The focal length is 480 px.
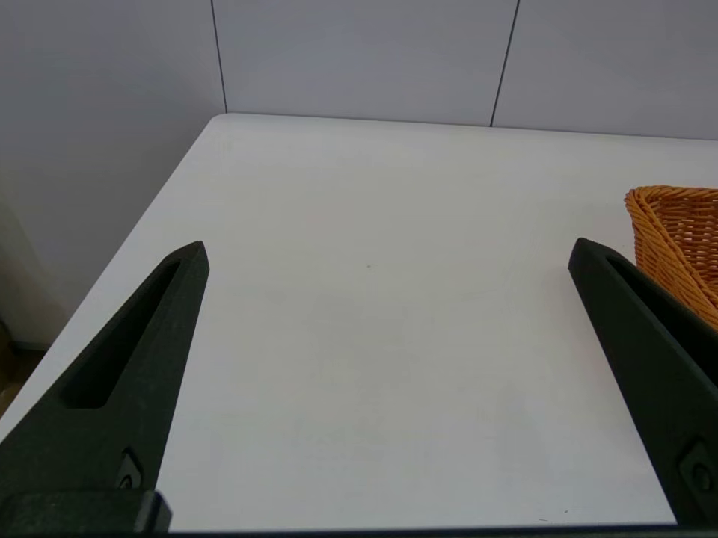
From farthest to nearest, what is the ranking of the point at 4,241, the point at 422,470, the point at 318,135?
the point at 4,241
the point at 318,135
the point at 422,470

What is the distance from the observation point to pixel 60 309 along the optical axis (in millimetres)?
948

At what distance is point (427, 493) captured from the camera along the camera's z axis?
0.291 m

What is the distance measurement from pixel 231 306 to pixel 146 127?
0.420 m

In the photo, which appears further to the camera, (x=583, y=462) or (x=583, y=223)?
(x=583, y=223)

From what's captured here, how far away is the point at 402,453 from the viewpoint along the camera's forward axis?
0.310m

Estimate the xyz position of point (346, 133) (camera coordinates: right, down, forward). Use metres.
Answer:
(-0.016, -0.182, 0.651)

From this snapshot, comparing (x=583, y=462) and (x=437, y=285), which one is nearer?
(x=583, y=462)

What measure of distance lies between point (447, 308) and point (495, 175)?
0.821ft

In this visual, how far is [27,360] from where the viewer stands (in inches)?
42.58

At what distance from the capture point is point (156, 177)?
2.421ft

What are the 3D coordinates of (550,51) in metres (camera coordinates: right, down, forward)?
(0.244, -0.277, 0.615)

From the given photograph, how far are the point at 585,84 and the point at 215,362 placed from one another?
0.594 m

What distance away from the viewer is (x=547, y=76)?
63.9 centimetres

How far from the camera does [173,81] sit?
0.642 meters

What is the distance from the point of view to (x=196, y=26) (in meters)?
0.598

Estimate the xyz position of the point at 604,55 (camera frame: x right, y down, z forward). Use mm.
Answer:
(316, -274, 617)

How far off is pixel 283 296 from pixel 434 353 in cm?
13.4

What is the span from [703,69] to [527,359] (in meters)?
0.526

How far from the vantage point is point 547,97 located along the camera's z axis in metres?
0.659

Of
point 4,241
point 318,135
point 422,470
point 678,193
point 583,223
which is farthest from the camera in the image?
point 4,241

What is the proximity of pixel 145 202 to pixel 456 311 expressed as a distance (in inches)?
22.54

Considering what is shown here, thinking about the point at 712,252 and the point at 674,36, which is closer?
the point at 712,252
